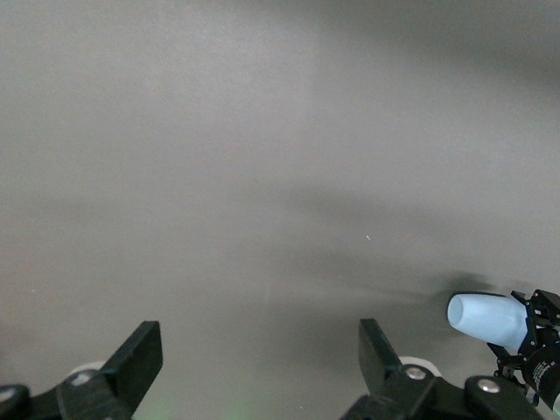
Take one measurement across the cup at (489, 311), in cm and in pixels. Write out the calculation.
Physical span ≈ 7.1 cm
Edge pixels: (481, 340), (494, 295)
Span in the image = sqrt((494 - 481)^2 + (340 - 295)^2) = 47 px
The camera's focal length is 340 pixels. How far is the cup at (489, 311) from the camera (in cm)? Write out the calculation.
Depth = focal length * physical span / span in the image = 340 * 7.1 / 47 = 51.4 cm
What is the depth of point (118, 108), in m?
0.47
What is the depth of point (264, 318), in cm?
56.5
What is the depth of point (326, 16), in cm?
43.5
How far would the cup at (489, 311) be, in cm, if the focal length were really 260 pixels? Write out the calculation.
Depth = focal length * physical span / span in the image = 260 * 7.1 / 47 = 39.3 cm
